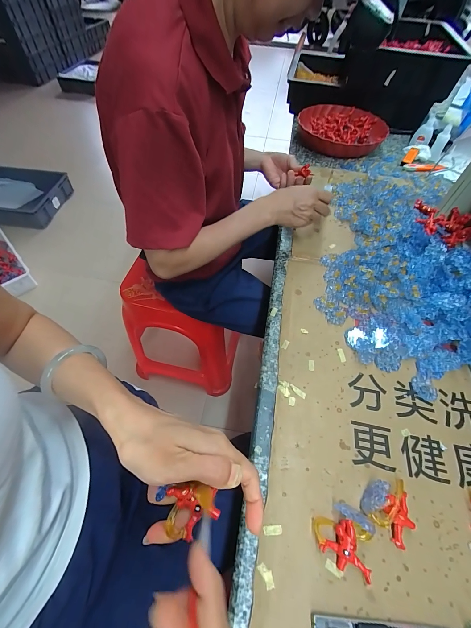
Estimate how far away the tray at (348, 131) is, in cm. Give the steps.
Edge pixels: (297, 127), (388, 135)
Physical span: about 25.7 cm
Span in pixels = sqrt((388 - 297)^2 + (135 - 127)^2) = 91 px
Focal length: about 260 px
Depth = focal length * physical span / span in pixels = 260 * 25.7 / 91 = 73.4 cm
